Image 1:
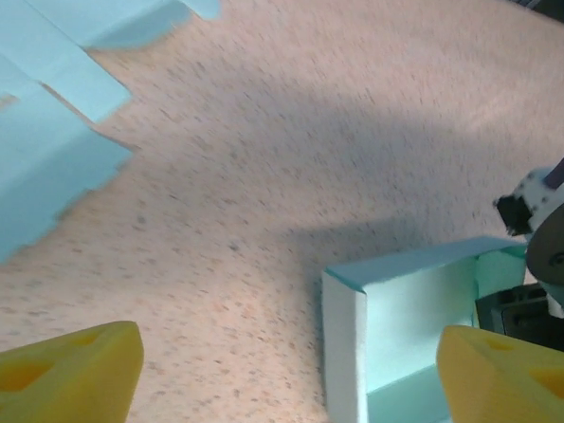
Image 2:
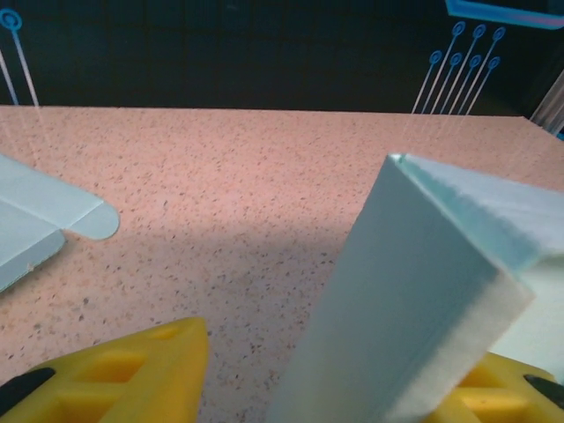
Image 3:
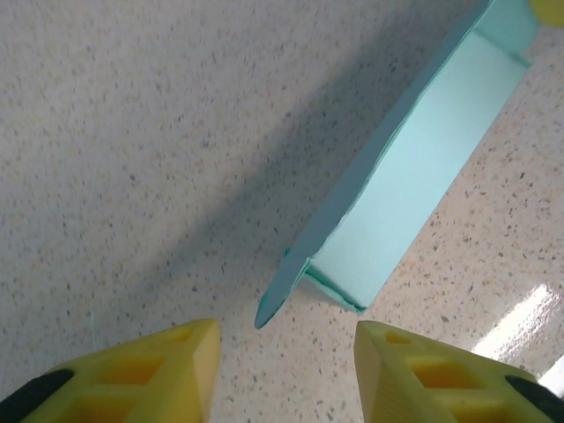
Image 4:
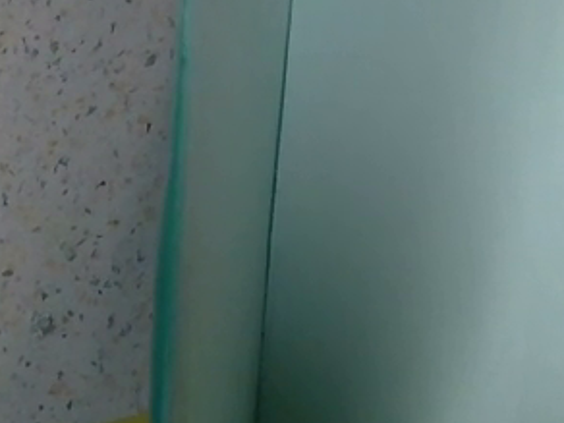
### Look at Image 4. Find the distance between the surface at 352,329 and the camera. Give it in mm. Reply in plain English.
The photo places the surface at 352,329 at a depth of 79mm.

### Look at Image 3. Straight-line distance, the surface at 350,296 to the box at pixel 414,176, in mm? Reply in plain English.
The vector from the surface at 350,296 to the box at pixel 414,176 has a length of 60mm.

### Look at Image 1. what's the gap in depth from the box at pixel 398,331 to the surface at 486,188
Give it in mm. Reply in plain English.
With the box at pixel 398,331 set to zero depth, the surface at 486,188 sits at 137mm.

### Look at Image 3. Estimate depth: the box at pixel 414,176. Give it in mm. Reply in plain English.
The box at pixel 414,176 lies at roughly 151mm from the camera.

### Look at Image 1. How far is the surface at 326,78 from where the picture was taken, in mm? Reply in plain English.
The camera depth at the surface at 326,78 is 356mm.

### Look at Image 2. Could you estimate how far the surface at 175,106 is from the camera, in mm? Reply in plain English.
As far as I can tell, the surface at 175,106 is 420mm from the camera.

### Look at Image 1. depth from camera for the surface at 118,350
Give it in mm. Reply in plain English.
From the lens, the surface at 118,350 is about 83mm away.

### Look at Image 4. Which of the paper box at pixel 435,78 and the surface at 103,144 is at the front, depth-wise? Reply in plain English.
Comparing the paper box at pixel 435,78 with the surface at 103,144, the nearer to the camera is the paper box at pixel 435,78.

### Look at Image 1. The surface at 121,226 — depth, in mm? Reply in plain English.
The surface at 121,226 appears at a camera distance of 236mm.

